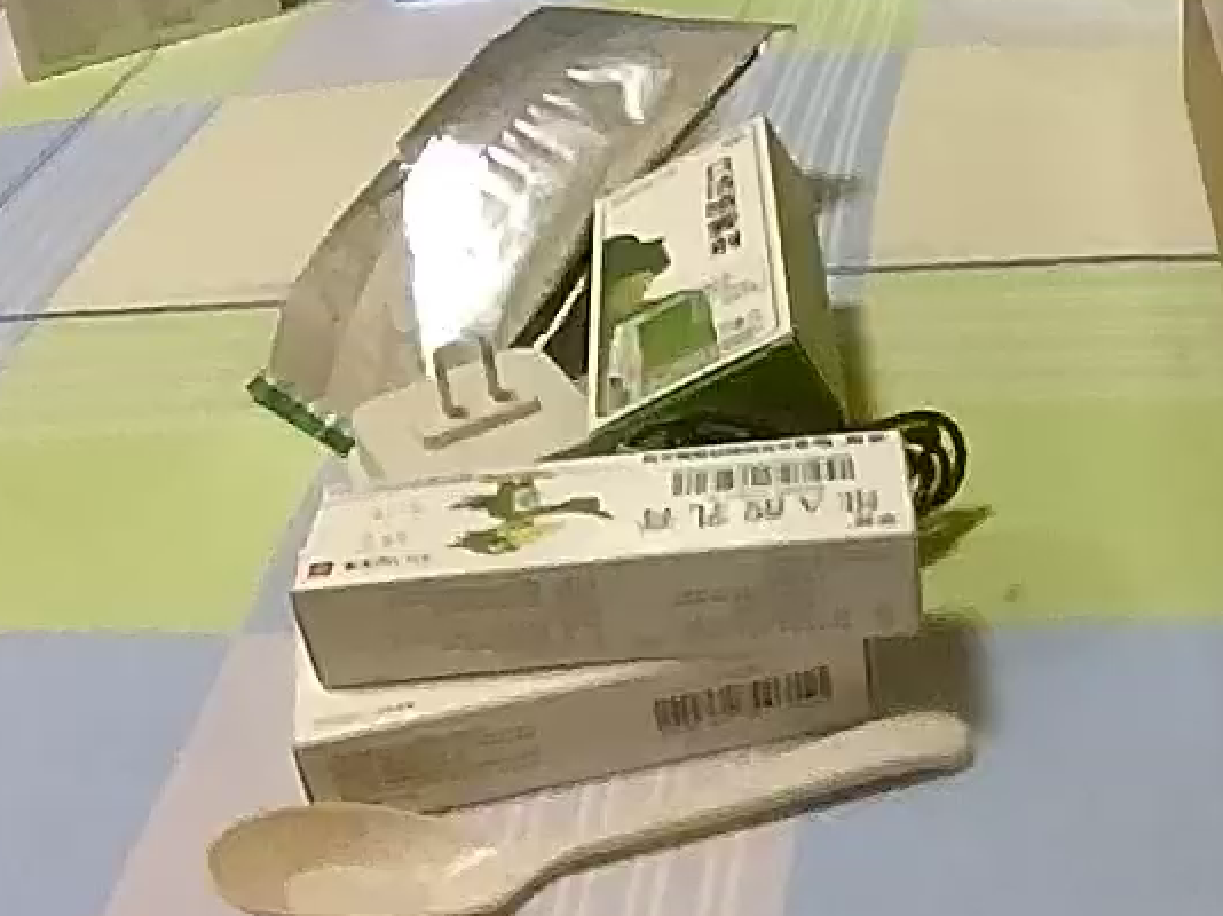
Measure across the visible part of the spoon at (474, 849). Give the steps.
Physical size: about 13.0 cm
Opposite edges: (216, 888), (841, 794)
Apparent size = sqrt((841 - 216)^2 + (888 - 794)^2) = 632 px
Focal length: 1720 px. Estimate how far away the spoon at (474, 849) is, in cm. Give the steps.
Distance from the camera = focal length * physical size / apparent size = 1720 * 13.0 / 632 = 35.4 cm
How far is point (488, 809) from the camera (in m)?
0.356
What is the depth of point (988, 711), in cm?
37.3
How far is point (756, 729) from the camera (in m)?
0.357
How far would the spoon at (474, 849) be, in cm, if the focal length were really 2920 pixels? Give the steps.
Distance from the camera = focal length * physical size / apparent size = 2920 * 13.0 / 632 = 60.1 cm
